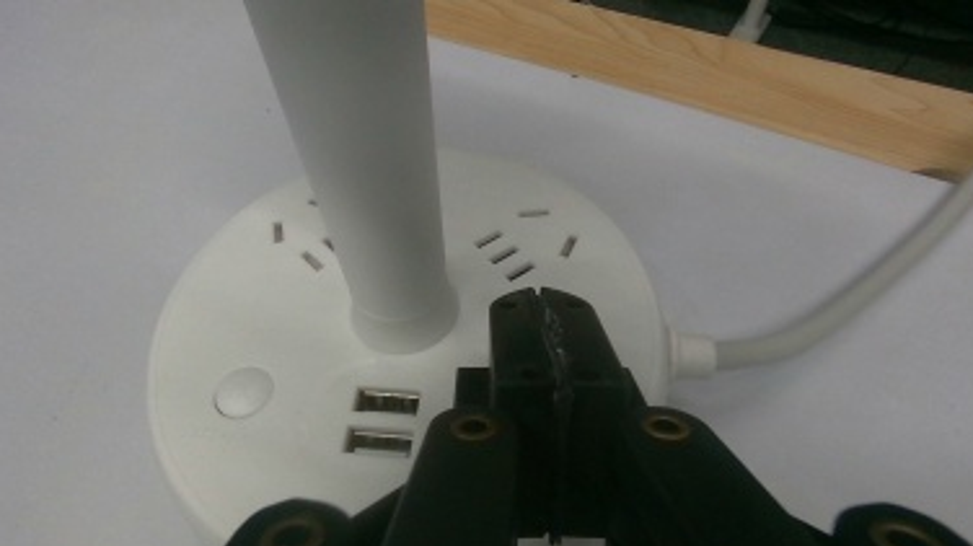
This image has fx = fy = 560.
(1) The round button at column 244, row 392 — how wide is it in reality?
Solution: Approximately 12 mm.
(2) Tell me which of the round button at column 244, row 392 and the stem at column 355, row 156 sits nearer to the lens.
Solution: The stem.
